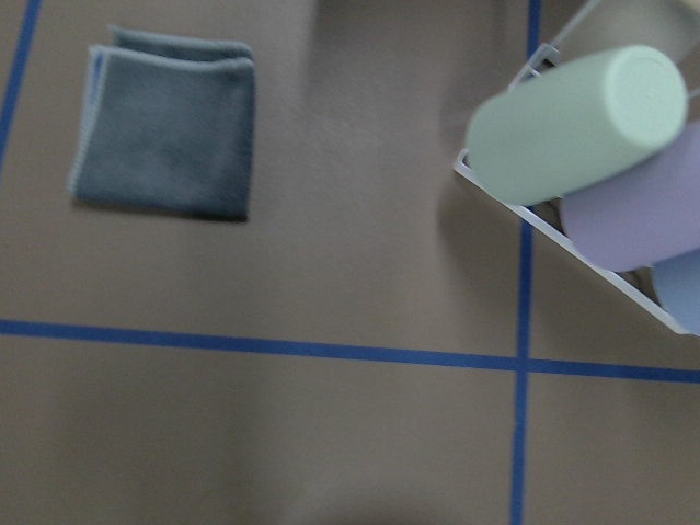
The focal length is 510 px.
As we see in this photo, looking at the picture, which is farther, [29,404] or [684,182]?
[29,404]

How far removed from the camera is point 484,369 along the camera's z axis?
14.74 inches

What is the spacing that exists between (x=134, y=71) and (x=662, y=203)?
0.362 metres

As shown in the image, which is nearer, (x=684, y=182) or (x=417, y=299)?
(x=684, y=182)

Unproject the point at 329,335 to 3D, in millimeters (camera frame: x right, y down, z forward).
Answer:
(-15, 53, 367)

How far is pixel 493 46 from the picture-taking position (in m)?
0.417

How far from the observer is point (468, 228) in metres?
0.390

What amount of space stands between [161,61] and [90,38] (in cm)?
5.8

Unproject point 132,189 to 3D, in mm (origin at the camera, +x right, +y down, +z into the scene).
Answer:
(-156, -53, 363)

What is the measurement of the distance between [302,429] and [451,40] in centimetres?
32.6

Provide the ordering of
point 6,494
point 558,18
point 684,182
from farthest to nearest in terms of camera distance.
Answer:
point 558,18 → point 6,494 → point 684,182

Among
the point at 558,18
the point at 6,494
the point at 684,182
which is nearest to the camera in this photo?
the point at 684,182

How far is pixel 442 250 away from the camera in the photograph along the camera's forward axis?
385 mm

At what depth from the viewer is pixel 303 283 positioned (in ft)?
1.216

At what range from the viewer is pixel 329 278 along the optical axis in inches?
14.69

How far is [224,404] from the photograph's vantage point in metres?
0.352

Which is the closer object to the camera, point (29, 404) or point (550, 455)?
point (29, 404)

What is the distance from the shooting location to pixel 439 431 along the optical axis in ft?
1.194

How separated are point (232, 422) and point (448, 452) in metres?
0.154

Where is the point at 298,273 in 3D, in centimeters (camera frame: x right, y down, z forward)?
(-3.8, 0.8, 37.1)

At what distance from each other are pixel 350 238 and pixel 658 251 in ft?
0.657

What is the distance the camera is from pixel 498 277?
387 mm
